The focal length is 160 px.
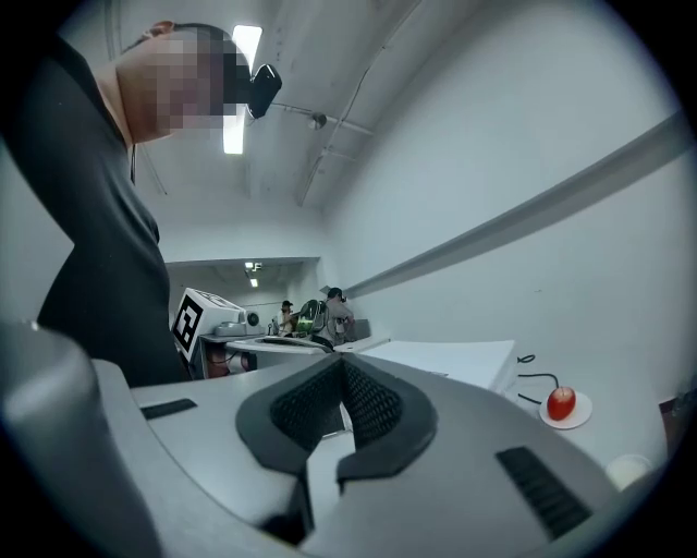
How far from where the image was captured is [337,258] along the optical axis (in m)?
2.616

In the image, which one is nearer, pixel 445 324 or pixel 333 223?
pixel 445 324

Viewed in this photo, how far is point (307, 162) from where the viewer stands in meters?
2.110

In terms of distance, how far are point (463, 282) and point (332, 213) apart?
2.191m

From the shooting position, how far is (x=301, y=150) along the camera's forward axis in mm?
1890

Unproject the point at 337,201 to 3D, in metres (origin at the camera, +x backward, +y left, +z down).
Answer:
(-2.455, 0.157, -1.180)

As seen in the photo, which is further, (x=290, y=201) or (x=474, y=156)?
(x=290, y=201)

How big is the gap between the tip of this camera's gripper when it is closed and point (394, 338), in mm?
1908

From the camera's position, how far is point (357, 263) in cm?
212.2

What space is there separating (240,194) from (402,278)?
9.230ft

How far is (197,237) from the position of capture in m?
1.887

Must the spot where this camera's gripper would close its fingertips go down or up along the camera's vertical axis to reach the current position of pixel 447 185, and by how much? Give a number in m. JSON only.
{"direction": "up", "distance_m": 0.713}

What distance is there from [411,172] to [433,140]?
0.340 metres

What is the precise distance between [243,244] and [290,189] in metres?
1.246

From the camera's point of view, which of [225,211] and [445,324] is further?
[225,211]

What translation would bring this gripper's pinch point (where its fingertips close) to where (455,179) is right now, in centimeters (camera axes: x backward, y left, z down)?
(-82.9, -77.3, -73.4)

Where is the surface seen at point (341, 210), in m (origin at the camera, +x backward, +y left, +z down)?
(-2.376, 0.084, -0.980)

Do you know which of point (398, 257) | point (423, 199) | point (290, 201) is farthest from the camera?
point (290, 201)

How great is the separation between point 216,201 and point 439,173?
3022 mm

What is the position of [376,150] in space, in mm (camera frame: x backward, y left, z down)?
(-1591, -333, -1422)

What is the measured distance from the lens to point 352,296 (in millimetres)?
2535

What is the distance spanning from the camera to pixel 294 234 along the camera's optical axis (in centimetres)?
262.9

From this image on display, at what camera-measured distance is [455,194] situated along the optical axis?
3.150 ft

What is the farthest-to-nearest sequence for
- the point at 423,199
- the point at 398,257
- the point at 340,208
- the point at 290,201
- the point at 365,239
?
the point at 290,201, the point at 340,208, the point at 365,239, the point at 398,257, the point at 423,199

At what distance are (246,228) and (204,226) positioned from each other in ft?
2.190

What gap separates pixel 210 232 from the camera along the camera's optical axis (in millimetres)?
1993

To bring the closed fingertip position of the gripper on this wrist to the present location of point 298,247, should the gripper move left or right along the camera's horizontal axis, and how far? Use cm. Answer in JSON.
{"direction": "left", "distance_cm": 78.2}
